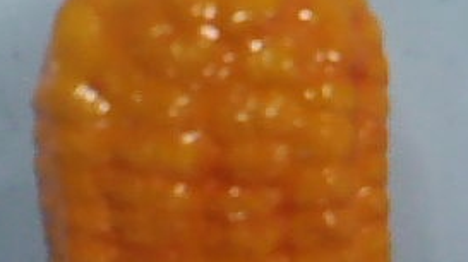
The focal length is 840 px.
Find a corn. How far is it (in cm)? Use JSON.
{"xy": [213, 91], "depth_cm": 9.1}
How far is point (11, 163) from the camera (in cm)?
13.5
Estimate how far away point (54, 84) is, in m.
0.095
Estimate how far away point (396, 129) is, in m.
0.132
